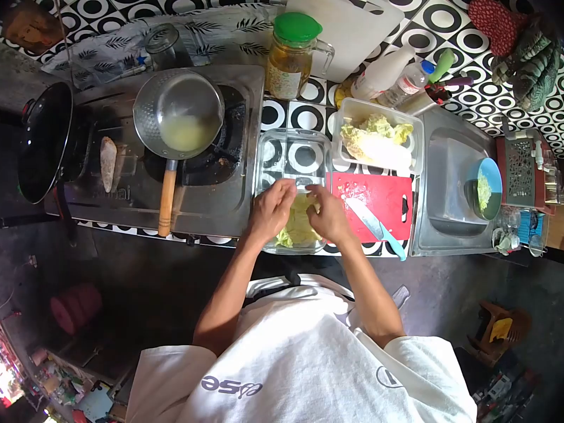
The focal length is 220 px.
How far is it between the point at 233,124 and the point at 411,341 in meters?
0.521

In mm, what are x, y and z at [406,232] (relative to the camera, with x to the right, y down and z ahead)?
(369, 63, 567)

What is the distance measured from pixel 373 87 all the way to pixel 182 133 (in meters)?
0.442

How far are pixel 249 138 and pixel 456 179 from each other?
25.68 inches

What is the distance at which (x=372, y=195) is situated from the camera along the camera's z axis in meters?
0.548

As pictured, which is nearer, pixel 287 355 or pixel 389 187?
pixel 287 355

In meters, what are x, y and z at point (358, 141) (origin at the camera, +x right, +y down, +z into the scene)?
(0.155, -0.142, 0.406)

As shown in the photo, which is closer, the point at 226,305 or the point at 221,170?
the point at 226,305

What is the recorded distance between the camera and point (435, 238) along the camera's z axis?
1.920ft

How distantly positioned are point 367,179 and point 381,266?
3.743ft

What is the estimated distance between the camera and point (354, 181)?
0.545m

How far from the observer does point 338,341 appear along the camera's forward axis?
285 millimetres

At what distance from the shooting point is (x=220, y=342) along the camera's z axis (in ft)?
1.084

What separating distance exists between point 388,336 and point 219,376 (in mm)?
298

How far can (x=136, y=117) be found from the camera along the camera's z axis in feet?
0.974

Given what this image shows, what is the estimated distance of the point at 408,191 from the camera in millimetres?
560

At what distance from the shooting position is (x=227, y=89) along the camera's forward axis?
387mm

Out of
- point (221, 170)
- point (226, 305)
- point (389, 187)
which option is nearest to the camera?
point (226, 305)

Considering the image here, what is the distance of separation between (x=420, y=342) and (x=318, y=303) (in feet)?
0.689

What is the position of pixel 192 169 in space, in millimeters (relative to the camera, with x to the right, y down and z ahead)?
(-183, -86, 413)

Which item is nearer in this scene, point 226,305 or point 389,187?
point 226,305

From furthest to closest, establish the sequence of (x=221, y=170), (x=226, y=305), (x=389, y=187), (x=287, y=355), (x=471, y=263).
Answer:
1. (x=471, y=263)
2. (x=389, y=187)
3. (x=221, y=170)
4. (x=226, y=305)
5. (x=287, y=355)

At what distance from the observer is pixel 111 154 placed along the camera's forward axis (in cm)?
35.7
